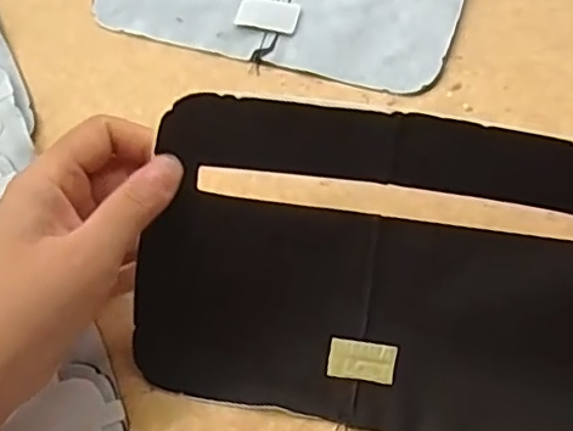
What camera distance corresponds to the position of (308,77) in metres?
0.361

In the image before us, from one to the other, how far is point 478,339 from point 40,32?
27.4cm

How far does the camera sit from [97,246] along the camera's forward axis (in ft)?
0.843

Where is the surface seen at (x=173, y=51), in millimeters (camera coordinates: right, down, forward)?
(-60, -87, 374)

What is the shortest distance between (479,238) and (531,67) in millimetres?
109

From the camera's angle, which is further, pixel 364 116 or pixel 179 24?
pixel 179 24

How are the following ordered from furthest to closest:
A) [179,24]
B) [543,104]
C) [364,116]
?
[179,24] → [543,104] → [364,116]

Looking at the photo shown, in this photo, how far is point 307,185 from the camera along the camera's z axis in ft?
1.105

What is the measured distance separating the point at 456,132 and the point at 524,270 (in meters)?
0.063

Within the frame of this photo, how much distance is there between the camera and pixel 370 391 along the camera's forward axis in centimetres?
29.4

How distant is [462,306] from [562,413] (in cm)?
5.6

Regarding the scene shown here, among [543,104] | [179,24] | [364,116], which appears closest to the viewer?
[364,116]

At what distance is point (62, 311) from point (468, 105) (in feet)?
0.692

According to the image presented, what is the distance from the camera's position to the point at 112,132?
290 mm

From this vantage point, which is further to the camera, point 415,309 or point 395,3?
point 395,3

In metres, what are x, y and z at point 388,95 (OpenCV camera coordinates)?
(0.051, -0.060, 0.350)

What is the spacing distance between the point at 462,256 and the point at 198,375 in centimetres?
12.2

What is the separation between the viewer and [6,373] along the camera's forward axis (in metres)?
0.253

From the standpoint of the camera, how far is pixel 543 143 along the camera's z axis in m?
0.278

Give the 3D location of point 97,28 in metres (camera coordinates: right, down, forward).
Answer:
(-0.101, -0.101, 0.381)

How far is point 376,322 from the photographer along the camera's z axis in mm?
299

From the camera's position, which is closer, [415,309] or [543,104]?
[415,309]

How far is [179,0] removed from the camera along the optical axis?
15.01 inches
